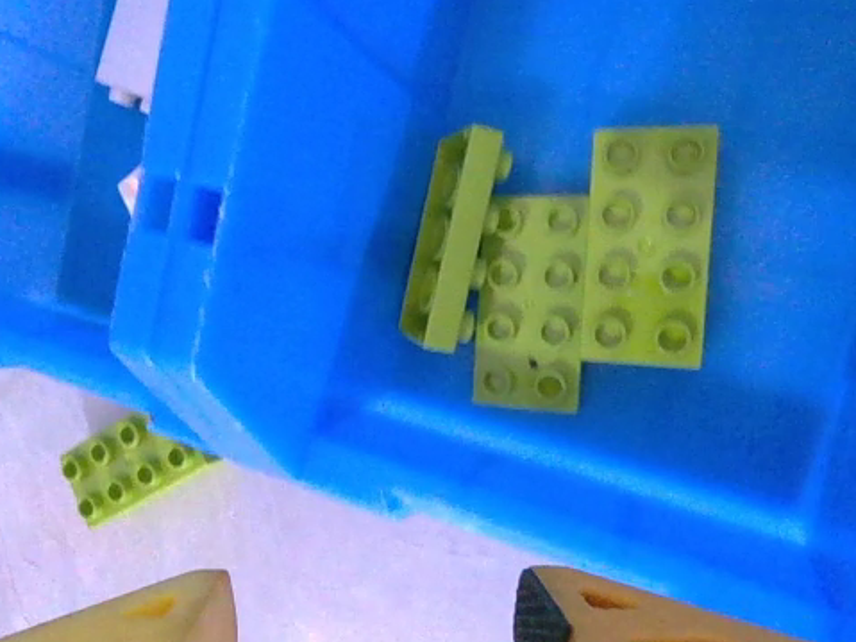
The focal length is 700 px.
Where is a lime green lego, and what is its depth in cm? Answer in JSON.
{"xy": [474, 161], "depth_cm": 19.8}
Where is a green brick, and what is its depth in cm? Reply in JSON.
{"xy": [526, 353], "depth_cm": 20.9}
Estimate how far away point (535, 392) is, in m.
0.209
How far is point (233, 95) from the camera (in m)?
0.132
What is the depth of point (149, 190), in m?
0.140
